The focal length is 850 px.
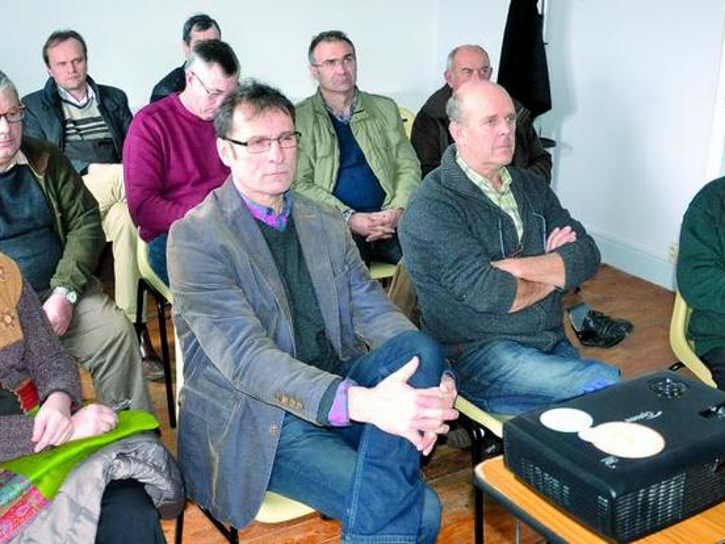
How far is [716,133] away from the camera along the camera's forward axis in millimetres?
3845

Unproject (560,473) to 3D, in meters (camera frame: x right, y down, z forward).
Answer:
(0.30, 0.30, 1.29)

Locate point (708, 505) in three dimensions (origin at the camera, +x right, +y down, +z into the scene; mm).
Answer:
(535, 361, 1334)

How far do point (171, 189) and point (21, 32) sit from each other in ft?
6.15

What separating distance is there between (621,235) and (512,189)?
2352 mm

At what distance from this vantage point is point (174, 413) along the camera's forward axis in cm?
294

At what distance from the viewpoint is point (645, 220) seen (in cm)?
432

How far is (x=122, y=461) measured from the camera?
160cm

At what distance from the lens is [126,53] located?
177 inches

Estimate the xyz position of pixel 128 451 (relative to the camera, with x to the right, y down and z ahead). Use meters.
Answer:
(-0.45, 0.34, 1.61)

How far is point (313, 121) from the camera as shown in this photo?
3.28 m

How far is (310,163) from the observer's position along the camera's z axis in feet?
10.7

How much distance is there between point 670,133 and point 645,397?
2.94 meters

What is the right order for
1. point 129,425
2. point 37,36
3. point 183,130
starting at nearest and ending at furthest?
point 129,425 < point 183,130 < point 37,36

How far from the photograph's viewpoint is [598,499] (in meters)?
1.22

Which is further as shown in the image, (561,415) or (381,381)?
(381,381)

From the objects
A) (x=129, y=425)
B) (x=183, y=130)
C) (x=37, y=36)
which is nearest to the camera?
(x=129, y=425)

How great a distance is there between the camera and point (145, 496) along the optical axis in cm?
165

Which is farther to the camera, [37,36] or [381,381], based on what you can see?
[37,36]

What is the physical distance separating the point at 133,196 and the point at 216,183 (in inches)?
11.8

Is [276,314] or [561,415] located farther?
[276,314]

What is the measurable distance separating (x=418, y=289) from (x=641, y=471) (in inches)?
43.1

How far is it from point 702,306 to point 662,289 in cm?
195
